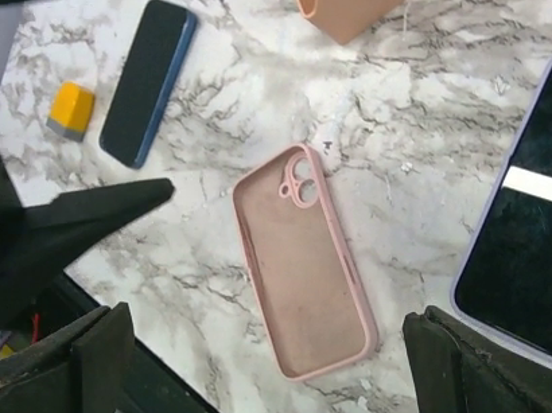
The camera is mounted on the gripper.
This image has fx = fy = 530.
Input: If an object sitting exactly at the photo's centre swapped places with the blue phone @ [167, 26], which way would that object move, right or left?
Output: left
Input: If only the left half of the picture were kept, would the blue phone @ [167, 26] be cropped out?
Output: no
